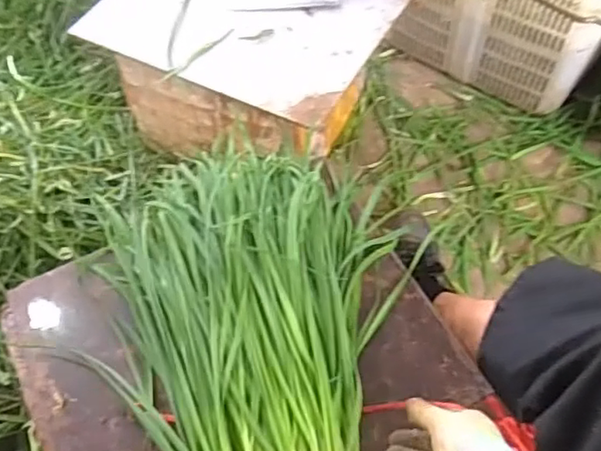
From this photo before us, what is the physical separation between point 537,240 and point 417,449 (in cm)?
57.8

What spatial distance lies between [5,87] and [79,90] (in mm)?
150

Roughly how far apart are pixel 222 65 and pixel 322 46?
6.08 inches

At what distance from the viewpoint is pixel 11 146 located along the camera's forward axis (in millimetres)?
1079

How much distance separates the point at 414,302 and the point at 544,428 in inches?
8.06

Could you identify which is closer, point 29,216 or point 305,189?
point 305,189

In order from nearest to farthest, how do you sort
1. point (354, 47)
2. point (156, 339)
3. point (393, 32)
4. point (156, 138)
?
1. point (156, 339)
2. point (354, 47)
3. point (156, 138)
4. point (393, 32)

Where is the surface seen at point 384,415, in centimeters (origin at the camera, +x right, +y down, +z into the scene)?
(8.9, 20.2, 64.0)

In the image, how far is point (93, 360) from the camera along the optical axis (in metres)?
0.66

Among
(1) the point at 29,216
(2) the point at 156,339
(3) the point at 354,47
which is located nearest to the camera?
(2) the point at 156,339

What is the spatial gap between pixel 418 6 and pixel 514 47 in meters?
0.20

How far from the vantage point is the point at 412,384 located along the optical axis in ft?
2.16

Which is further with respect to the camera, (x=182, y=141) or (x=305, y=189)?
(x=182, y=141)

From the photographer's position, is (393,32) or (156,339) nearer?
(156,339)

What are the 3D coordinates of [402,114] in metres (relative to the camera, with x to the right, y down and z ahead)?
(0.203, -0.223, 1.204)

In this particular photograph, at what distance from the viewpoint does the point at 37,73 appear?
1.23 meters

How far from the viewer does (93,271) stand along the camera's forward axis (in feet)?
2.39

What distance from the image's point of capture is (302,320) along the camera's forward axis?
614mm

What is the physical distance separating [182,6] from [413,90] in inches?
20.14

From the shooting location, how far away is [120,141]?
1.16m

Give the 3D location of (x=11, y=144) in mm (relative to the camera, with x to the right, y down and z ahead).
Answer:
(-540, -152, 1087)

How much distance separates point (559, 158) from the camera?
112.2 centimetres

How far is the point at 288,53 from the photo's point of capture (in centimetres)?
89.9
